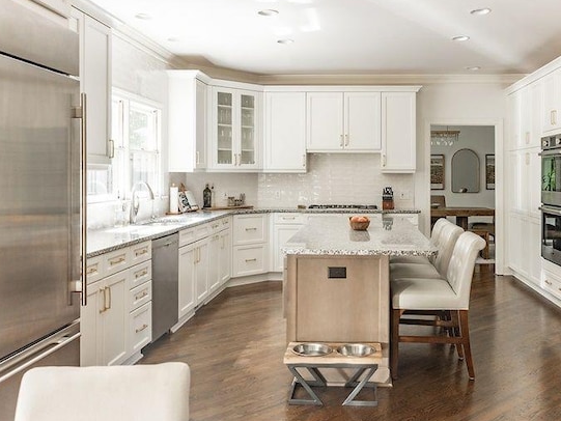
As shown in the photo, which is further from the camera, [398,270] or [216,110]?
[216,110]

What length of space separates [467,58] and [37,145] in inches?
222

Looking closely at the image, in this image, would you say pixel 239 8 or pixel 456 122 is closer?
pixel 239 8

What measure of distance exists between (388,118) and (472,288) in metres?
2.34

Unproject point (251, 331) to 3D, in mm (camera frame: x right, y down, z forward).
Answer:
(-247, 1030, 4809)

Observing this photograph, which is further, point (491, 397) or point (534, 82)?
point (534, 82)

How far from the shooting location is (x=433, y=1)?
4506 millimetres

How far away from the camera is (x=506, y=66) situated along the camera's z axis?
7.04m

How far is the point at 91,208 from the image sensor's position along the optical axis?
4.44 meters

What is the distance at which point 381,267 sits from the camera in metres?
3.42

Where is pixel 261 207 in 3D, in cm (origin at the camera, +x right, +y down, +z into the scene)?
(-25, -3, 769)

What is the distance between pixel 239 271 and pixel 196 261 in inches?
62.9

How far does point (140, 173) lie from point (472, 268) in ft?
11.4

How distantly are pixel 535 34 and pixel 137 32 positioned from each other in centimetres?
381

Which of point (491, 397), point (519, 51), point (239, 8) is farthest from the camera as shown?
point (519, 51)

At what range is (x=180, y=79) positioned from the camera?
6.31 m

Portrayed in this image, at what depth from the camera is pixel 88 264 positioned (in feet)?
10.0

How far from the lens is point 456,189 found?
489 inches

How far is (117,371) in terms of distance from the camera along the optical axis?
1283 millimetres

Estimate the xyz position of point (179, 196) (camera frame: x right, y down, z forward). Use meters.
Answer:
(-1.16, -0.16, 6.51)

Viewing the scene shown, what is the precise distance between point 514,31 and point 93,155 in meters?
4.09

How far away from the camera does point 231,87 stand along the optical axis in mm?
6946

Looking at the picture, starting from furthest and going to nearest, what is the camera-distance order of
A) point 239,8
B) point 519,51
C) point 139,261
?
point 519,51
point 239,8
point 139,261
